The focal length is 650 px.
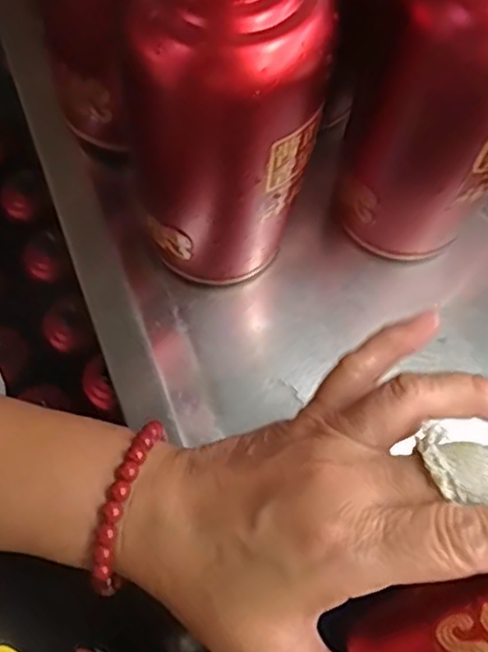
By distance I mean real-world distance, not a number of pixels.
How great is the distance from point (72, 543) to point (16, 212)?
69.2 cm

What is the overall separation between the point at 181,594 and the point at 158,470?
0.147 feet

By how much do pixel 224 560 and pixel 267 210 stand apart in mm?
153

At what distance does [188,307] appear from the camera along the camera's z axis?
1.175 feet

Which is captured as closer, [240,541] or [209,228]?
[240,541]

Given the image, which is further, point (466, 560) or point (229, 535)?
point (229, 535)

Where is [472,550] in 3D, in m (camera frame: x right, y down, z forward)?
(0.068, 0.067, 0.197)

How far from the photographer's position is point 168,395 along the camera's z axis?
328 millimetres

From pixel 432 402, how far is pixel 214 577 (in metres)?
0.09

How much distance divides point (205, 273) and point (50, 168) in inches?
4.82

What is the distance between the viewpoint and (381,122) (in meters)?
0.31

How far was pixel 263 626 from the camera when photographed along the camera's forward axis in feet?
0.69

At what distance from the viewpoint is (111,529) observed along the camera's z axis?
233mm

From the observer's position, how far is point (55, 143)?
38.6cm

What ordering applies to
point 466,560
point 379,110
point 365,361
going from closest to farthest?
point 466,560 → point 365,361 → point 379,110

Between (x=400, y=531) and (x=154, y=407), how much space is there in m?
0.16

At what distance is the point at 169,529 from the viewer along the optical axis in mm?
230

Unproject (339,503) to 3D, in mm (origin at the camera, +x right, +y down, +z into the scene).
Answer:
(30, 56, 209)

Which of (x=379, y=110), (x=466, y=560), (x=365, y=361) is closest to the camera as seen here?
(x=466, y=560)

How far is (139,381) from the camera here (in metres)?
0.33

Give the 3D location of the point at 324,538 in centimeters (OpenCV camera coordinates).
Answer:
(2.5, 6.6, 20.3)

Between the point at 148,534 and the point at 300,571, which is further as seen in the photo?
the point at 148,534

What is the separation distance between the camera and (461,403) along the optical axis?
0.742 ft
